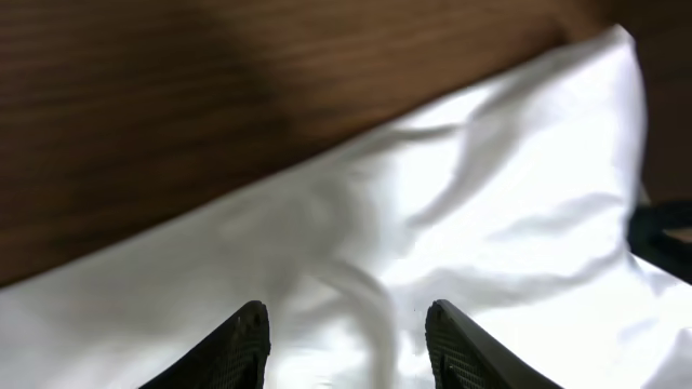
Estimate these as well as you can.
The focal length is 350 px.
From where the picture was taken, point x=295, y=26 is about 15 centimeters away.
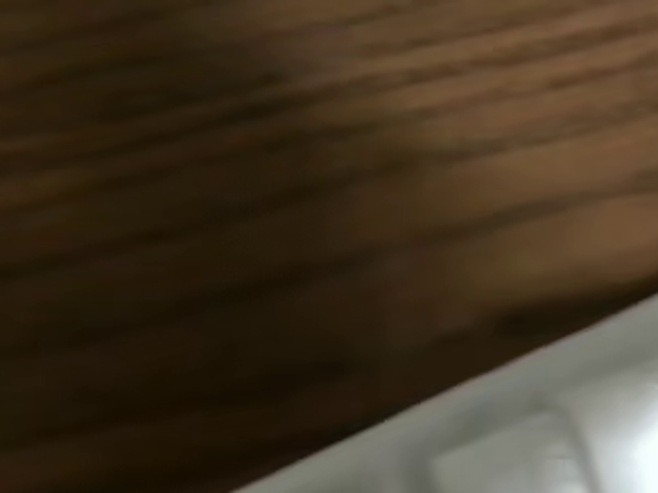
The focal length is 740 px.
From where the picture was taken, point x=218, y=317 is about 11 centimeters away.
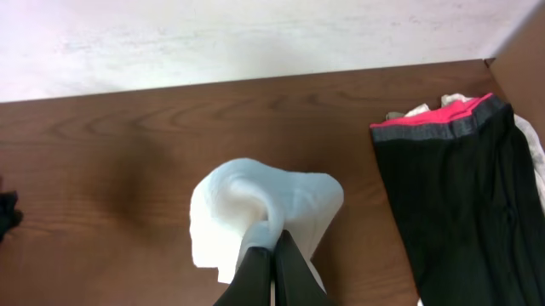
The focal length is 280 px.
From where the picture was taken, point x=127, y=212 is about 56 centimeters away.
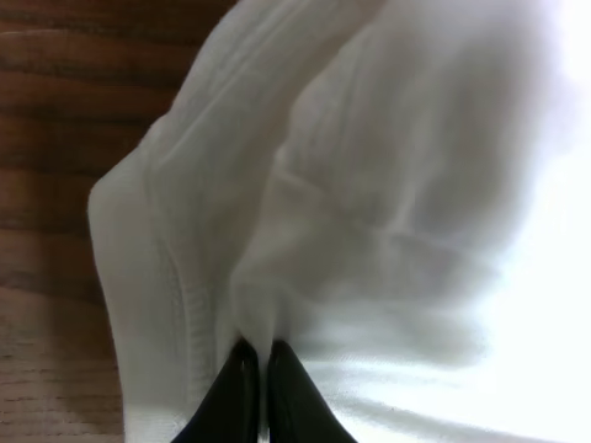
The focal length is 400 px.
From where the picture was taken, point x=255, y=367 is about 9 centimeters away.
